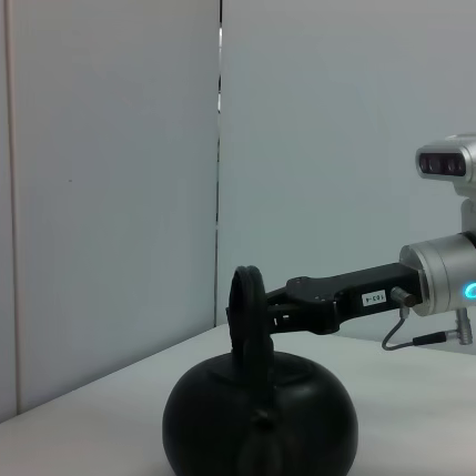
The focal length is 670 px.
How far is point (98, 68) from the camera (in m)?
0.679
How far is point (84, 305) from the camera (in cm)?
69.1
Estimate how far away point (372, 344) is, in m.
0.866
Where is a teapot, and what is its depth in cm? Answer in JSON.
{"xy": [261, 438], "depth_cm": 41.0}
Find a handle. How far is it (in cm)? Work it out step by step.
Location: (246, 311)
Edge pixels: (242, 266), (256, 383)
Span in pixels = sqrt((256 - 242)^2 + (383 - 266)^2) = 118 px
True span ≈ 7.5 cm
Depth = focal length * true span / span in pixels = 670 * 7.5 / 118 = 42.6 cm
